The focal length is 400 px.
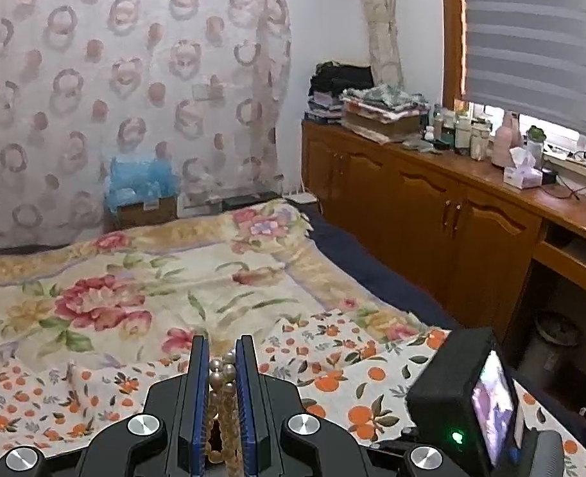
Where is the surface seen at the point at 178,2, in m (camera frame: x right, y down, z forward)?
(-0.531, -1.210, 1.689)

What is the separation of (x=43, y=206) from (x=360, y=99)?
5.494 ft

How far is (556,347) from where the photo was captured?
1304 millimetres

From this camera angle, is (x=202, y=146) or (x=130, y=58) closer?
(x=130, y=58)

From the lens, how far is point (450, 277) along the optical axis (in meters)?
1.58

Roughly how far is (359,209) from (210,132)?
0.88 metres

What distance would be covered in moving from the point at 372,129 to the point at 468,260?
0.79 meters

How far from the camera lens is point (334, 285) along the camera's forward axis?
1.15 m

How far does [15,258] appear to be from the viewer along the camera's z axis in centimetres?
111.4

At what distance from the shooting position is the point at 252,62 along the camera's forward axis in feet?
6.51

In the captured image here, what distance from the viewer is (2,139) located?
58.45 inches

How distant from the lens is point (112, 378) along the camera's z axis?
704 millimetres

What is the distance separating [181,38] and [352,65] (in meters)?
0.94

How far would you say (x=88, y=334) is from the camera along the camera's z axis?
86.2 centimetres

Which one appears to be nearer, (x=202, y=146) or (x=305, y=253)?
(x=305, y=253)

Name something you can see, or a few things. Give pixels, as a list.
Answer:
- pearl necklace (224, 404)

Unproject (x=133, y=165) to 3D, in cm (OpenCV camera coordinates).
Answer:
(-81.3, -38.3, 189.5)

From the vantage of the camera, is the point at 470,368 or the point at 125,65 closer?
the point at 470,368
